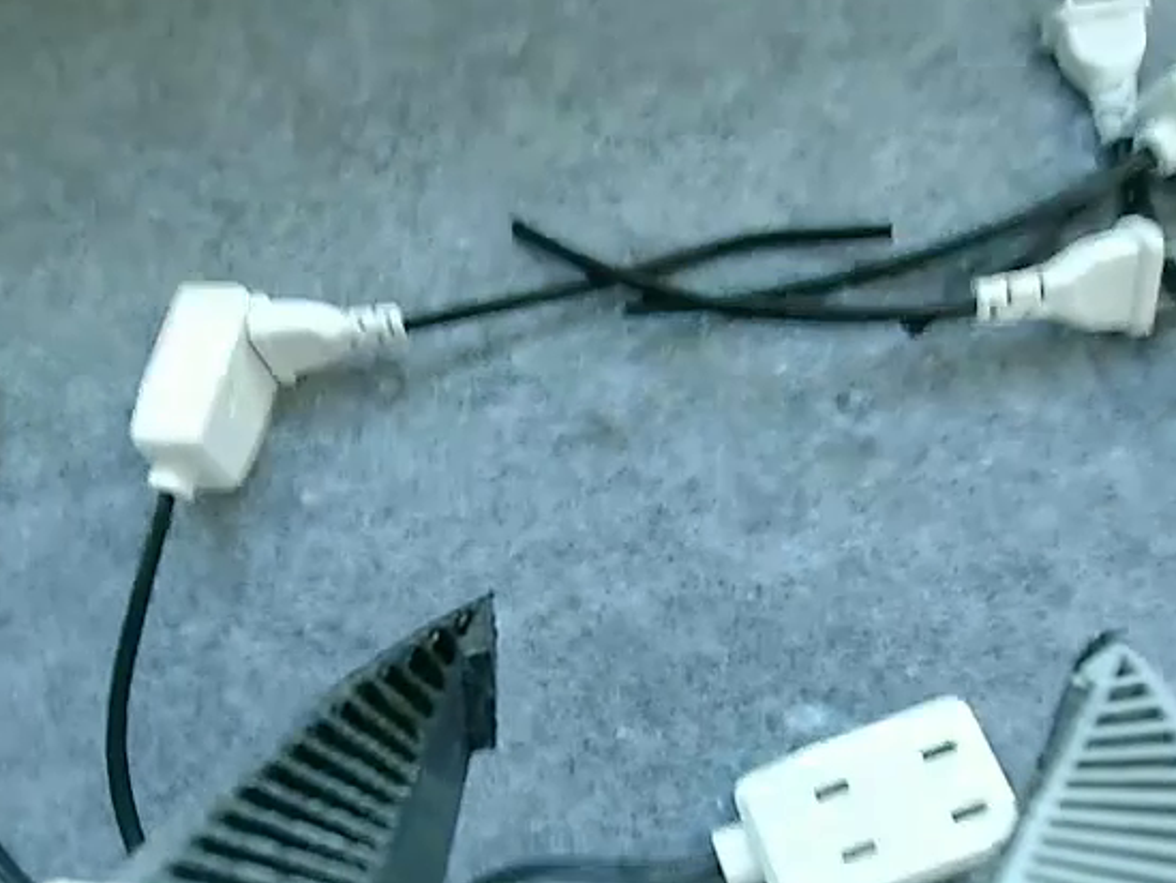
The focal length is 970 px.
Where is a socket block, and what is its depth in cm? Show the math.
Pixel: (868, 802)
Edge pixels: (720, 869), (998, 767)
Apparent size = sqrt((998 - 720)**2 + (869 - 767)**2) = 296 px
True size ~ 5.6 cm
Distance from the camera = focal length * true size / apparent size = 970 * 5.6 / 296 = 18.4 cm
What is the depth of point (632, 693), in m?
0.210
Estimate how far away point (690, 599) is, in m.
0.213
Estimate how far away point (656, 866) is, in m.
0.201
